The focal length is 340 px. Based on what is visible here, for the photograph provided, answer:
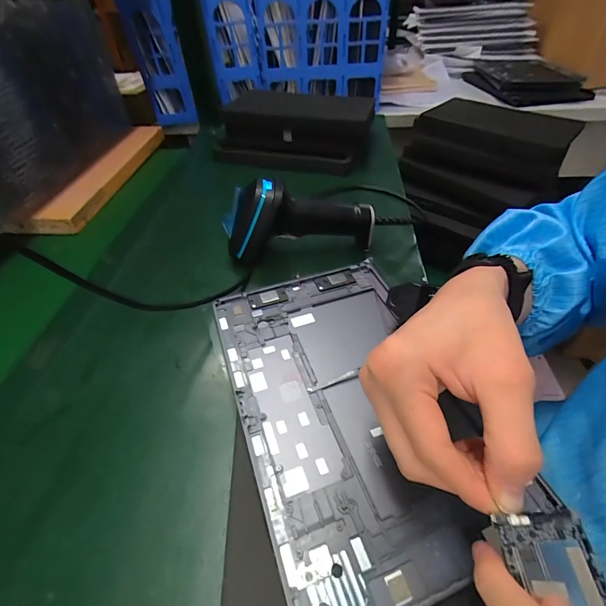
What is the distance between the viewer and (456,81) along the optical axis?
0.90 metres

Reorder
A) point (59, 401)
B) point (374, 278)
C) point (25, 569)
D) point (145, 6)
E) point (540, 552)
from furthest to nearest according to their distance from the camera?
point (145, 6), point (374, 278), point (59, 401), point (25, 569), point (540, 552)

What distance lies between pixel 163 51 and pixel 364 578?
871 millimetres

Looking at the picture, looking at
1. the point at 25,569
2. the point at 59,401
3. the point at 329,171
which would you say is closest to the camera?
the point at 25,569

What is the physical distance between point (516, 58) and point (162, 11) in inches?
35.40

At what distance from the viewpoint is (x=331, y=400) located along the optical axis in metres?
0.26

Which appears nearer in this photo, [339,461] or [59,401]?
[339,461]

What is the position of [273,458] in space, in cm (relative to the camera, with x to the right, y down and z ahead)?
(-1.9, 10.4, 22.7)

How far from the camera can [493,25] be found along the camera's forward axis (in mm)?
900

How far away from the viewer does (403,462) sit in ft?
0.58

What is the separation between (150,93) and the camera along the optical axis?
0.73 m

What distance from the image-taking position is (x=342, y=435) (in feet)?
0.78

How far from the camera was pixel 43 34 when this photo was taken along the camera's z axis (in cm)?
50.1

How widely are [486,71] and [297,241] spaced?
883mm

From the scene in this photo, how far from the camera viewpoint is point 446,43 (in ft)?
3.06

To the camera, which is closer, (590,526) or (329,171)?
(590,526)

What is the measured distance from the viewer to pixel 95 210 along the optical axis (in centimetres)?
50.2

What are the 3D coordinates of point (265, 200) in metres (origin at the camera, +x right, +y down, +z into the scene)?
(-0.039, -0.107, 0.356)

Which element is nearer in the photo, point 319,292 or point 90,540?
point 90,540

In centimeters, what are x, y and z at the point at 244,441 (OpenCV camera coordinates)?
(-4.0, 9.5, 23.3)

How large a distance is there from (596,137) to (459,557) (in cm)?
104.3

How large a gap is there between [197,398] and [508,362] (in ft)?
0.73

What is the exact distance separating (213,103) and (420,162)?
0.42m
